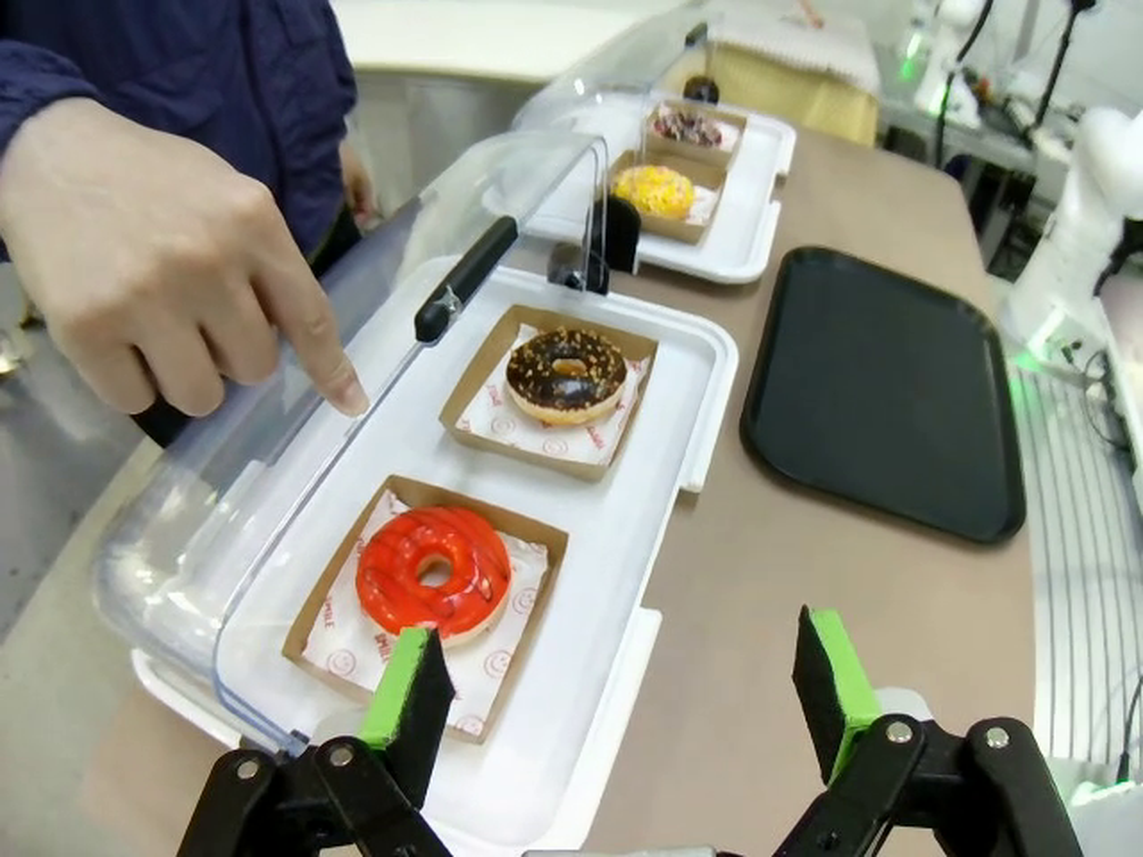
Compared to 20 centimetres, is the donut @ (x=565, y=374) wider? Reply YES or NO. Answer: NO
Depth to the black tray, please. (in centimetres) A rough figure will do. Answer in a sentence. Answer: It's 54 centimetres away.
